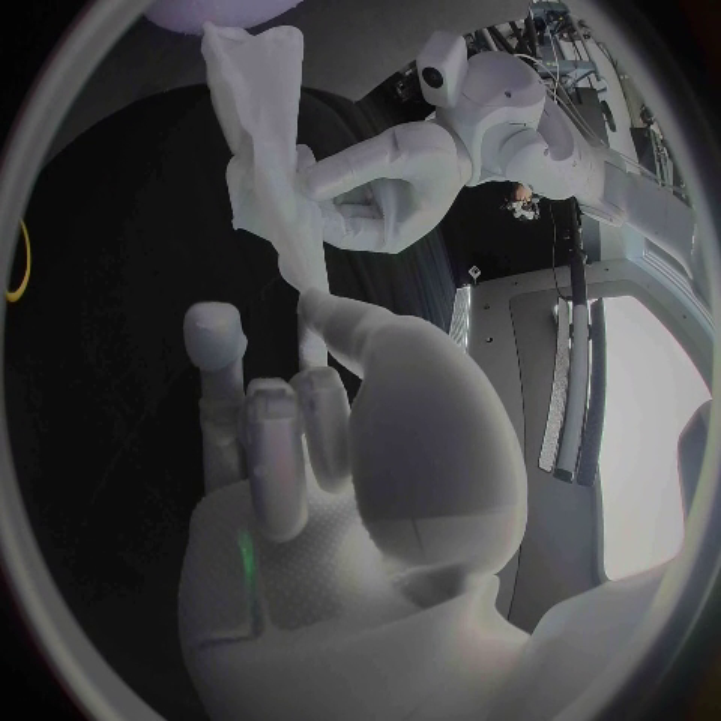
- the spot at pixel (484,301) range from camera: 2.14 m
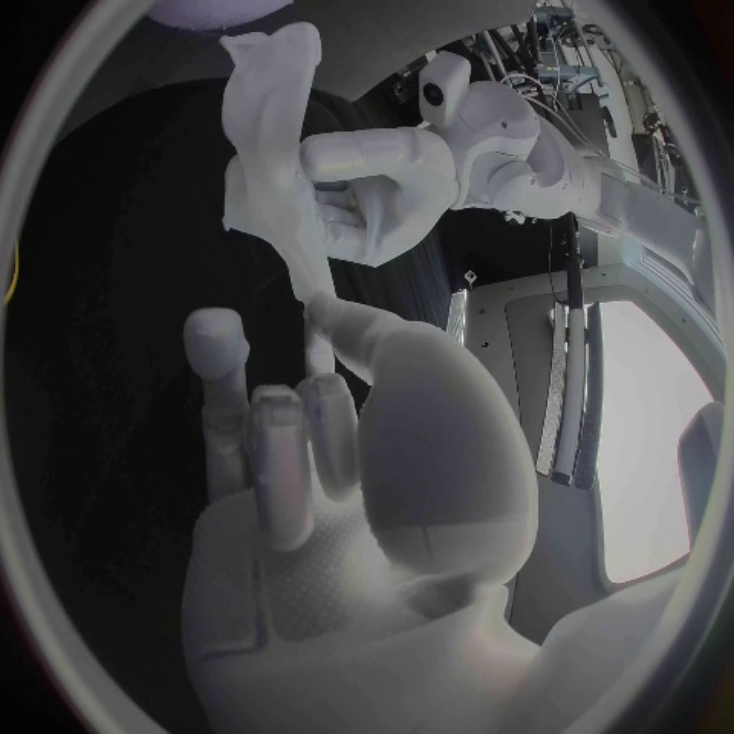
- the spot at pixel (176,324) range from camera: 0.37 m
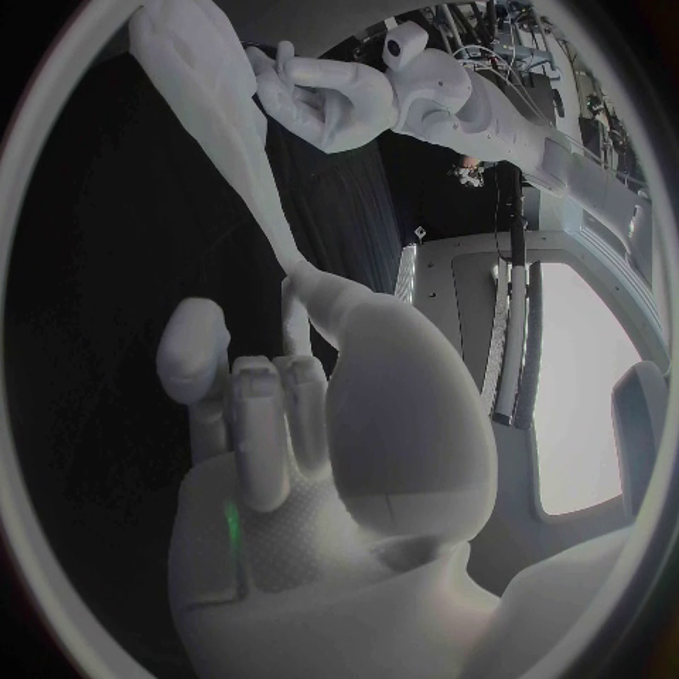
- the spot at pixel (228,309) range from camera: 0.57 m
